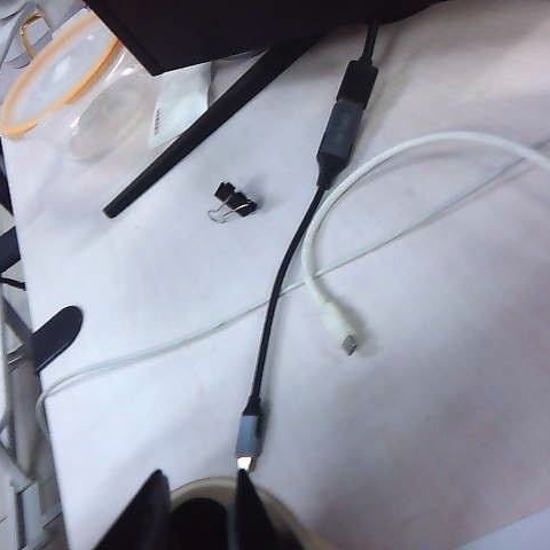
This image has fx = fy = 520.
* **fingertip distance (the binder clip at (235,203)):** 265 mm
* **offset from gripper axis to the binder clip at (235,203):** 8 mm left / 60 mm down
